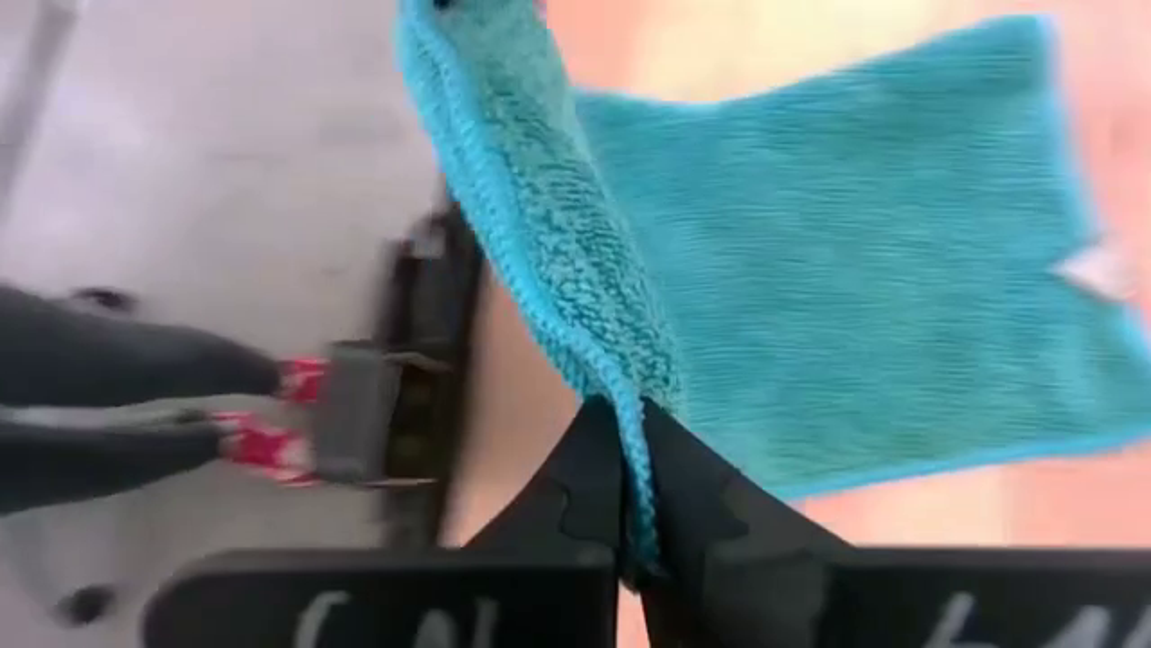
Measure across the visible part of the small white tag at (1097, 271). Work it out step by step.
Actual span ≈ 1.7 cm
Edges: (1089, 290), (1109, 246)
Span in pixels = √((1109 - 1089)² + (290 - 246)²) = 48 px
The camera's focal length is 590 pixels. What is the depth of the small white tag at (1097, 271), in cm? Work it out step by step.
Depth = focal length × actual span / span in pixels = 590 × 1.7 / 48 = 20.9 cm
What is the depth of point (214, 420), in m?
1.060
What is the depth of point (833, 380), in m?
0.206
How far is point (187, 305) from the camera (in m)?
1.233
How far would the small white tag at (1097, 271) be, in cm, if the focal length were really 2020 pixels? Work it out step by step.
Depth = focal length × actual span / span in pixels = 2020 × 1.7 / 48 = 71.5 cm
